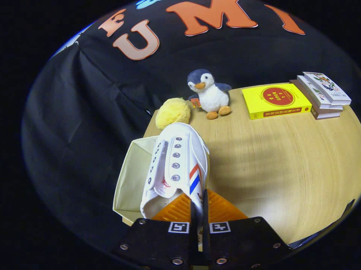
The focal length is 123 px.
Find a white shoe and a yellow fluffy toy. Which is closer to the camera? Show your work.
White shoe: pixel (176, 165), depth ≈ 14.4 cm
Yellow fluffy toy: pixel (172, 112), depth ≈ 45.9 cm
Depths: 14.4 < 45.9
Answer: white shoe
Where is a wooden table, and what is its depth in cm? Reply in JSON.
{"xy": [285, 157], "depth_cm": 29.2}
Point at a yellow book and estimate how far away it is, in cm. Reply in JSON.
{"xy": [275, 100], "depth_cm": 37.3}
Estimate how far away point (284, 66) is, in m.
0.390
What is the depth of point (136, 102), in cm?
87.2
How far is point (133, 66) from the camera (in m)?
0.581
